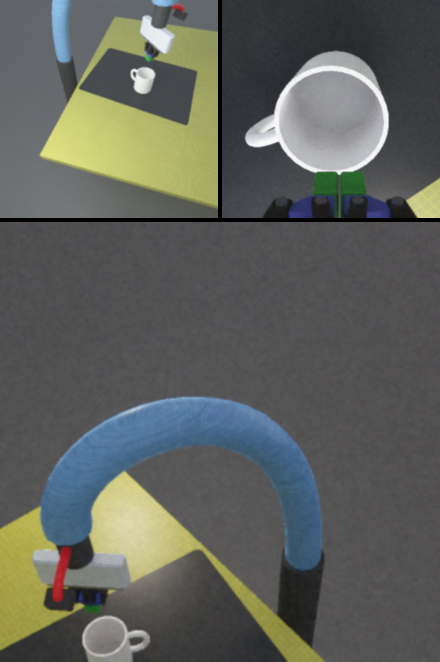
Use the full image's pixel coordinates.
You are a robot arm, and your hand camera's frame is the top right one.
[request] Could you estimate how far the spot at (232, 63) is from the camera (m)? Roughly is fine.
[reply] 0.31 m
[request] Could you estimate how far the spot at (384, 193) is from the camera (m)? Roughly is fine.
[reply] 0.34 m
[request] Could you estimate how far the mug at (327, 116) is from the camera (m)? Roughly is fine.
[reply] 0.32 m
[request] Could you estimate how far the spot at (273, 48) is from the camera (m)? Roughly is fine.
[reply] 0.30 m
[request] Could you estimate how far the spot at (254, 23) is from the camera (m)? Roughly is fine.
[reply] 0.30 m
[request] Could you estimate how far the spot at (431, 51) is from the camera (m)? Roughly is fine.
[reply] 0.30 m
